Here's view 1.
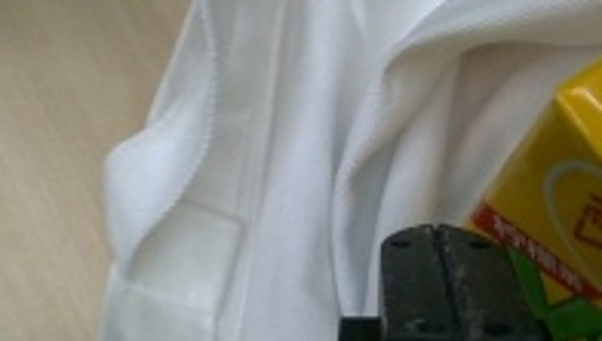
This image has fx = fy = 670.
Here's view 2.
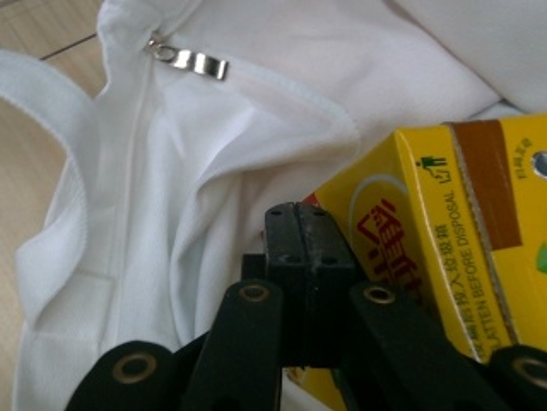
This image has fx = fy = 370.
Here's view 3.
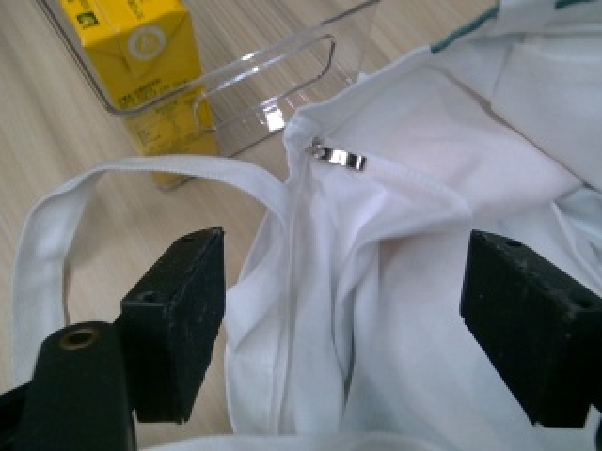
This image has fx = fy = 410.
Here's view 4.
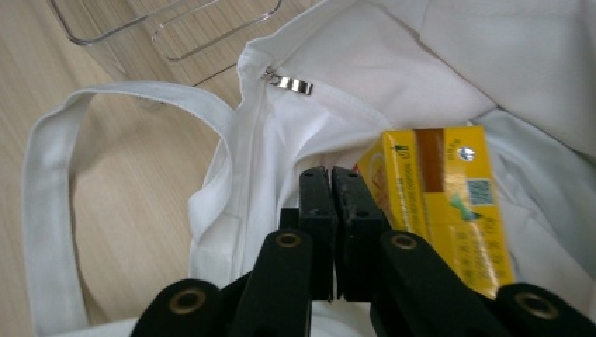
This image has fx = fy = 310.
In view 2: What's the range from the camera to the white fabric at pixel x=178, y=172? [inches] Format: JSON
{"value_in": 5.5}
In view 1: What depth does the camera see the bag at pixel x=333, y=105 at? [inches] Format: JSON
{"value_in": 5.9}
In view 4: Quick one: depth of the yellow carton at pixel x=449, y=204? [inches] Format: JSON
{"value_in": 4.1}
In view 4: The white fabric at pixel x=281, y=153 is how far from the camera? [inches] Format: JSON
{"value_in": 7.5}
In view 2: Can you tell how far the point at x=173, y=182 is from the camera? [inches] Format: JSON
{"value_in": 5.3}
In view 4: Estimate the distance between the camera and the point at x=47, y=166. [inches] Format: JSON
{"value_in": 7.5}
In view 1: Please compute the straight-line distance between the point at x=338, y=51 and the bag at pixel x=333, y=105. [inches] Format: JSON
{"value_in": 0.6}
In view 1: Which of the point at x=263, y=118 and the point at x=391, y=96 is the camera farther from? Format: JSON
{"value": "point at x=263, y=118"}
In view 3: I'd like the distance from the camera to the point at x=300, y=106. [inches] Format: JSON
{"value_in": 10.6}
